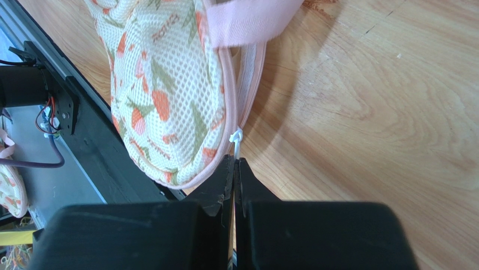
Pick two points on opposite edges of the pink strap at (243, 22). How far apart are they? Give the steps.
Physical size: about 4.3 cm
Opposite edges: (208, 25), (291, 18)
Size in pixels = sqrt((291 - 208)^2 + (25 - 18)^2) = 83 px
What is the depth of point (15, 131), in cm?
63.7
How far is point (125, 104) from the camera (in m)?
0.181
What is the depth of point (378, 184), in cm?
13.8
